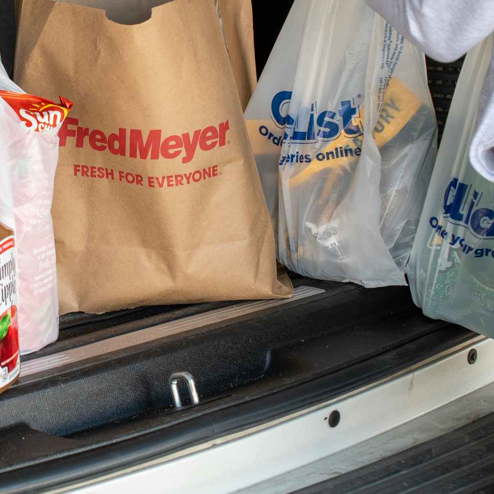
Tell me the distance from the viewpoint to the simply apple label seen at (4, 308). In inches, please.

62in.

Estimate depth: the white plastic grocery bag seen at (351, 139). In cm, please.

188cm.

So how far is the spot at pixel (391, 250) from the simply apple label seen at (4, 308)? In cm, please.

59cm.

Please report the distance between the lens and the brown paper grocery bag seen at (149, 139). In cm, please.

175cm.

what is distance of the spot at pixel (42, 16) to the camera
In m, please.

1.75m.

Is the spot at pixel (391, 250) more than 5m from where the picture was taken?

No.

